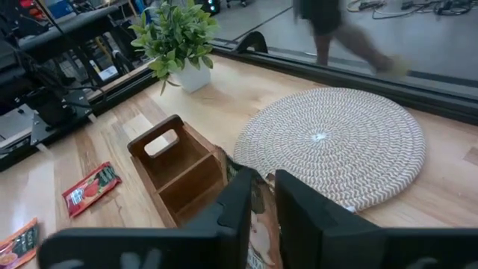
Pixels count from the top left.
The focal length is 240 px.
Prompt: Someone sees this photo directly on a screen. Which half, left or right, should they look at to find the red sachet seen at (98, 183)?
Response: left

Prompt: Suppose the picture is reflected across a vertical line. Would the red sachet seen at (98, 183) then sit to the left or right of the packet seen at (19, 246)?
Response: left

Prompt: If you stood in front of the camera looking at it, would the packet seen at (19, 246) be on your right?
Response: yes

